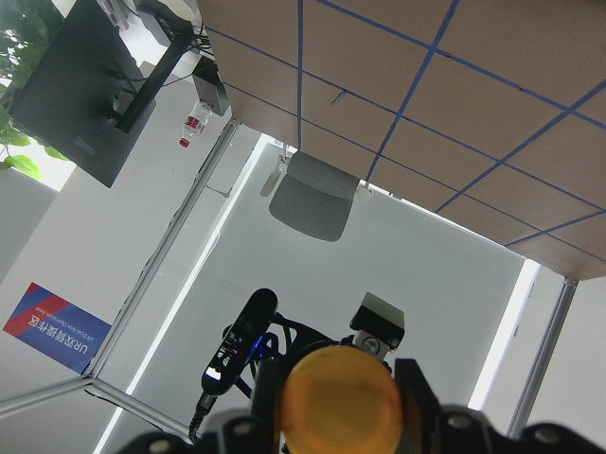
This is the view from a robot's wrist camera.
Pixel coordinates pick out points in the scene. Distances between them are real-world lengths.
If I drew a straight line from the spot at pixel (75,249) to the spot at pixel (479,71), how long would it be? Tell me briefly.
Looks like 2.781 m.
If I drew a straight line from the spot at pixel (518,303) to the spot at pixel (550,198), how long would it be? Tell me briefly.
Looks like 1.694 m.
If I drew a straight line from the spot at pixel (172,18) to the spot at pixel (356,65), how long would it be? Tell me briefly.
Looks like 0.597 m.
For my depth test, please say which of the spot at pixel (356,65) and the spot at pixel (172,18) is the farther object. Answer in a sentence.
It would be the spot at pixel (172,18).
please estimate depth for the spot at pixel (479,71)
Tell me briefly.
About 0.720 m.
